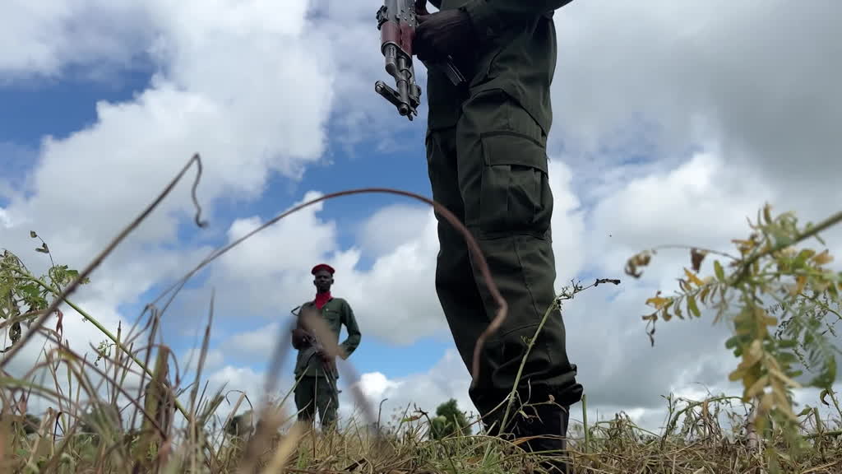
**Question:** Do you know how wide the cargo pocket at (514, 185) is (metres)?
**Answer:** Around 0.17 m.

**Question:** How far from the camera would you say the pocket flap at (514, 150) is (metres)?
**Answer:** Around 2.32 m.

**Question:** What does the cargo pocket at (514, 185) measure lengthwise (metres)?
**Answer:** Around 0.25 m.

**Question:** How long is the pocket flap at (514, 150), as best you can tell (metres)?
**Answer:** Around 0.17 m.

